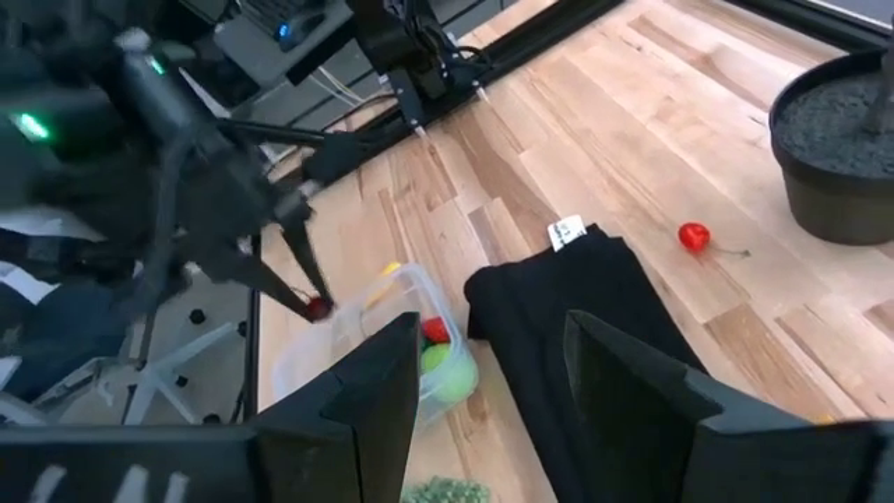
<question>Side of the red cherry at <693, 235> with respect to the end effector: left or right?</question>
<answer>right</answer>
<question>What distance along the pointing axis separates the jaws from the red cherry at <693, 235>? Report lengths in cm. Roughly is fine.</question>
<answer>approx. 27 cm</answer>
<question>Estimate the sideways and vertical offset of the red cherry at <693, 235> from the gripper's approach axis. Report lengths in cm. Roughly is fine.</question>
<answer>right: 19 cm and down: 7 cm</answer>
